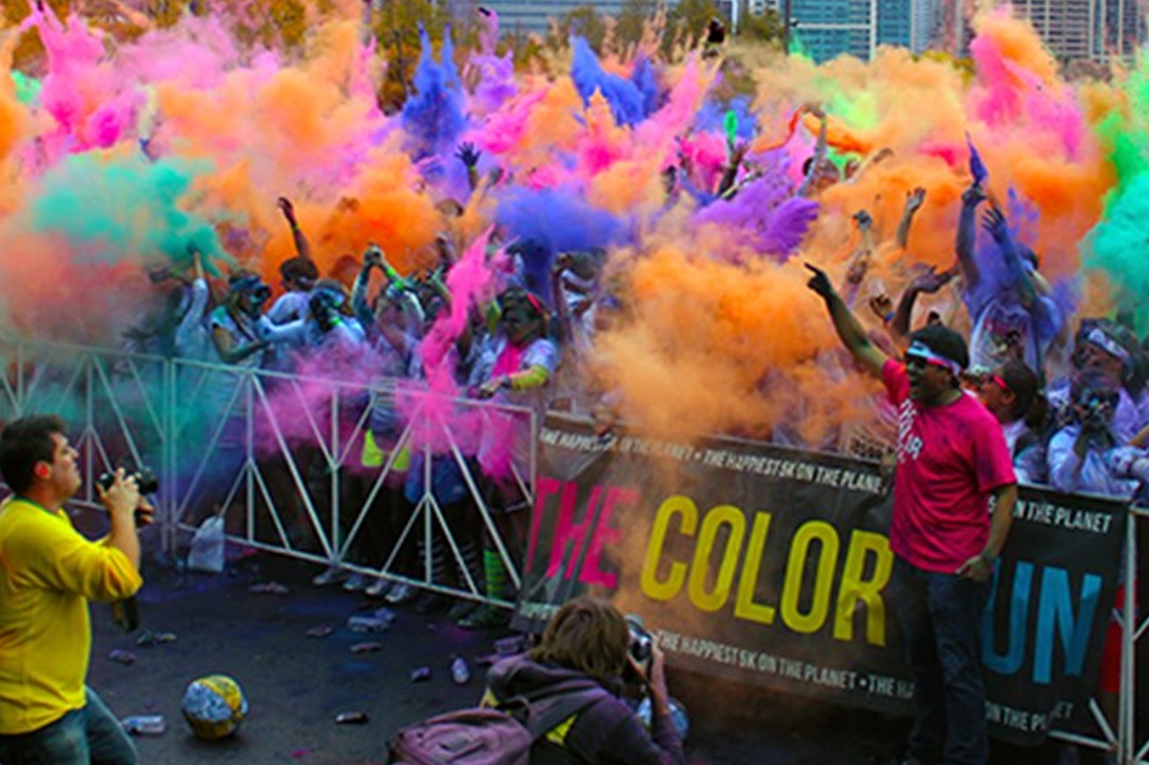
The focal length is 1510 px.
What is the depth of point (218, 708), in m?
6.531
